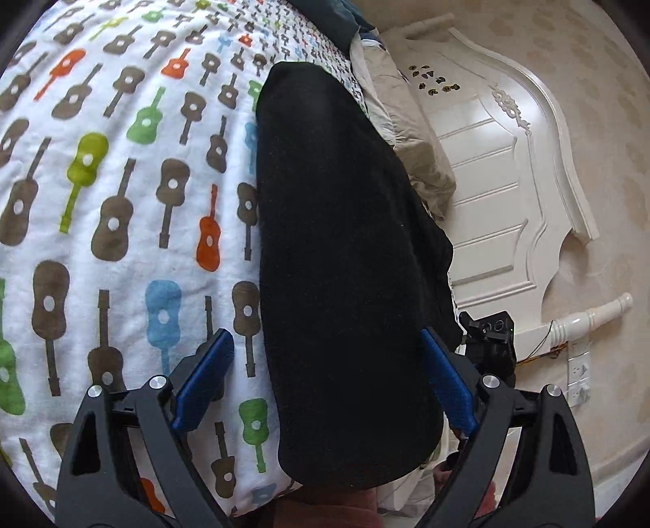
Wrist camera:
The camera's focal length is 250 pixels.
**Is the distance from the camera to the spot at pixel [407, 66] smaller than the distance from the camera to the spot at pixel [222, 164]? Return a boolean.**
false

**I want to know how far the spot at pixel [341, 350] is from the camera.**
roughly 113 mm

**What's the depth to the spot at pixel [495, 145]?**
roughly 618 mm

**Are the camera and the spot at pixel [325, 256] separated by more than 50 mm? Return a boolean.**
true

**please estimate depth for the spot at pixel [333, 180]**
roughly 128 mm

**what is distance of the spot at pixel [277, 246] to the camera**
roughly 119 mm

